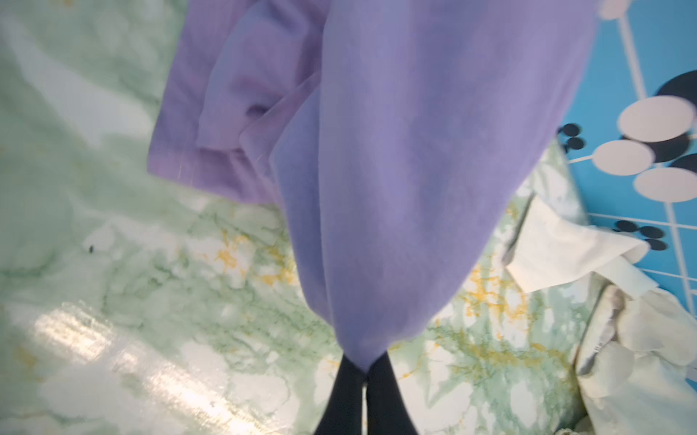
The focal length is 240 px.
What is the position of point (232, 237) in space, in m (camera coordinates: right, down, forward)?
(-0.085, 0.021, 0.159)

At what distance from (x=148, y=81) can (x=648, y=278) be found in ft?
2.149

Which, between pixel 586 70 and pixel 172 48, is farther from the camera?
pixel 586 70

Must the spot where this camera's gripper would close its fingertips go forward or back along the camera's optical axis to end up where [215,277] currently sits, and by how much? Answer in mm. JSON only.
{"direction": "forward", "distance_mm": 62}

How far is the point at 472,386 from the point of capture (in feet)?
0.897

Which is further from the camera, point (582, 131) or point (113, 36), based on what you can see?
point (582, 131)

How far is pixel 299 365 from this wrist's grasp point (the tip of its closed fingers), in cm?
12.2

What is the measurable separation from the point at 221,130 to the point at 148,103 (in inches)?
1.69

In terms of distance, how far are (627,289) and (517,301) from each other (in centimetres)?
20.5

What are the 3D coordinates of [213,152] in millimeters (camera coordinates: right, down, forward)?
(-89, -28, 144)

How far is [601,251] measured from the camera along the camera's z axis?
1.060 feet

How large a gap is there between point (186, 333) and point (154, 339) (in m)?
0.015

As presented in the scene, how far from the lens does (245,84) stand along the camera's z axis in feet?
0.437

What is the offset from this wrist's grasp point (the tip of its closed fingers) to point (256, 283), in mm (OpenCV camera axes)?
(-73, 1, 73)

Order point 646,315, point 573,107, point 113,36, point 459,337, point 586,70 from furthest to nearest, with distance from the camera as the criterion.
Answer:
point 646,315 → point 573,107 → point 586,70 → point 459,337 → point 113,36

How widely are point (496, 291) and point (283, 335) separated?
0.237 metres

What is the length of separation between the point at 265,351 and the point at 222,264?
0.067m

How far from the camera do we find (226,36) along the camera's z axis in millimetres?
139

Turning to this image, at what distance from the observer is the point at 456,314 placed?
25.6cm

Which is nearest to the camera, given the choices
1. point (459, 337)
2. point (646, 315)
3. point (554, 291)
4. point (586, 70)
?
point (459, 337)

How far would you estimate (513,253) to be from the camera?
0.943ft

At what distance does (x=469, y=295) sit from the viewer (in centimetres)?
26.3

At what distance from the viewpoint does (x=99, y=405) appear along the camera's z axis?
135mm

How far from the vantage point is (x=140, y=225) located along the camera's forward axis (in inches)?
5.41

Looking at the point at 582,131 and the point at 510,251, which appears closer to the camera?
the point at 510,251

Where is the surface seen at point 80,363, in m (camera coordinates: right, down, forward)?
(-0.151, 0.080, 0.130)

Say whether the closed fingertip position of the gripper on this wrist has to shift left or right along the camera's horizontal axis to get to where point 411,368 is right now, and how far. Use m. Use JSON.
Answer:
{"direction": "right", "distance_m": 0.048}
